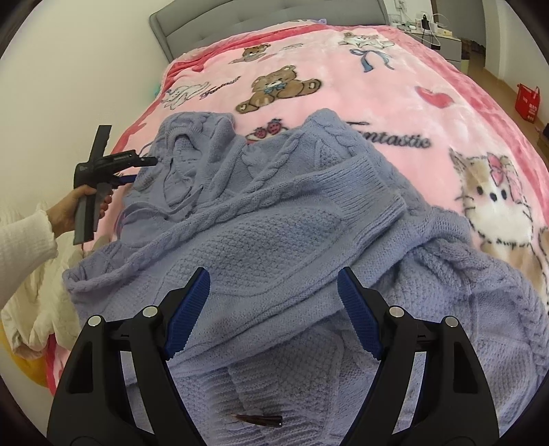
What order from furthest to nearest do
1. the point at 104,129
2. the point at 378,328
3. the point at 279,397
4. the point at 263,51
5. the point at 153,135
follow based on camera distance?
the point at 263,51
the point at 153,135
the point at 104,129
the point at 279,397
the point at 378,328

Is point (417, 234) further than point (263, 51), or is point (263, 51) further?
point (263, 51)

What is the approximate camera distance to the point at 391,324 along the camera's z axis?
0.210 ft

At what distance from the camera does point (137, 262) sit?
0.22 m

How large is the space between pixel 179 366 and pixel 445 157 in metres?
0.38

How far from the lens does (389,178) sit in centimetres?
19.4

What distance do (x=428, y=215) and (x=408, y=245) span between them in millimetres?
31

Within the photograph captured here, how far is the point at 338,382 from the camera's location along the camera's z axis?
11.3 centimetres

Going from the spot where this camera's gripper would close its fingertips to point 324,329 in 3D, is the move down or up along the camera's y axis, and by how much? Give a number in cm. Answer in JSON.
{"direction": "down", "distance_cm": 5.3}

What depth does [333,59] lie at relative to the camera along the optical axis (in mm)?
433

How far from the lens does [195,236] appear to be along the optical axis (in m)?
0.23

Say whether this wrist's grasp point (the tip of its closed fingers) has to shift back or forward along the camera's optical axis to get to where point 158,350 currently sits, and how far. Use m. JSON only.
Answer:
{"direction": "back", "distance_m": 0.079}

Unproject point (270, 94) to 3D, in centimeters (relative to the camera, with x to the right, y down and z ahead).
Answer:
(-0.7, -27.1, 41.2)

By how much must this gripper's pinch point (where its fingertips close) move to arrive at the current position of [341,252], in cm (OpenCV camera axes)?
(5.5, -0.8, 3.5)

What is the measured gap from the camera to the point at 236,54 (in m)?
0.81

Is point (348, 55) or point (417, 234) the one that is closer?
point (417, 234)

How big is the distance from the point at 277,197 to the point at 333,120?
5.07 inches

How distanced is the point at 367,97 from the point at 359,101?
20 millimetres

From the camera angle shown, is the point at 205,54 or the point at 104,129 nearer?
the point at 104,129

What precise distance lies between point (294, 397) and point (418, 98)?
1.469ft

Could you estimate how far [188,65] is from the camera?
0.92 metres

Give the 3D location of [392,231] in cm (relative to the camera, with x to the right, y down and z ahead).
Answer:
(9.3, 1.2, 14.6)

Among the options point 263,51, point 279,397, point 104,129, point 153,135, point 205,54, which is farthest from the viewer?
point 205,54

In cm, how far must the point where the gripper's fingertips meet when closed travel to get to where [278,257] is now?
5.1

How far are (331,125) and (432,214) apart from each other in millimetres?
164

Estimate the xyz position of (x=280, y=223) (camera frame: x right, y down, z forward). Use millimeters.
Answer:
(6, 6, 186)

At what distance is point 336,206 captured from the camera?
19.5cm
